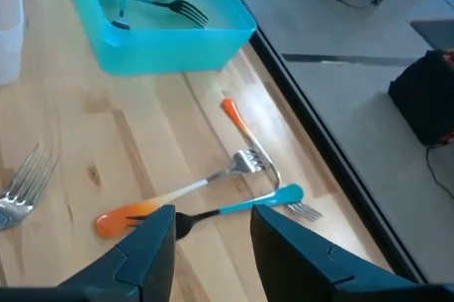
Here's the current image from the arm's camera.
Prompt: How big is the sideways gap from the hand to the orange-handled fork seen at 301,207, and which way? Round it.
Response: 0.11 metres right

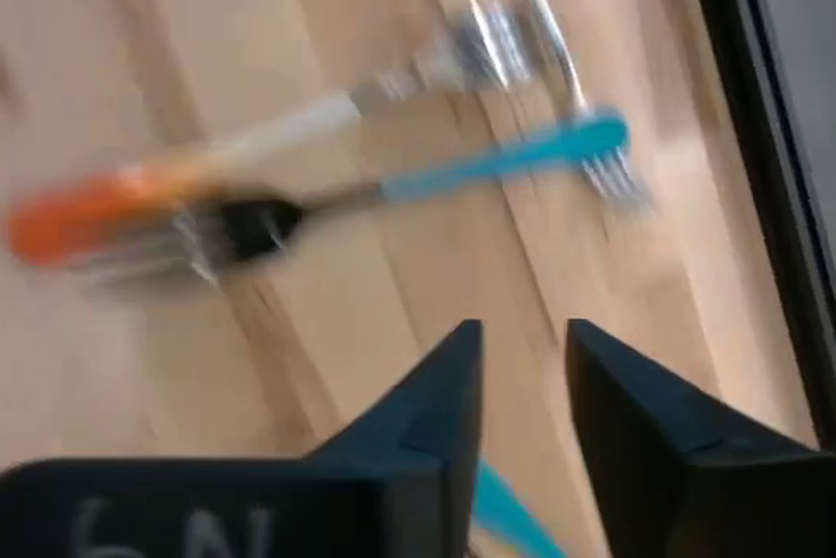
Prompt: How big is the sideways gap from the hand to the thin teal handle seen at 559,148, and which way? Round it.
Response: 0.02 metres right

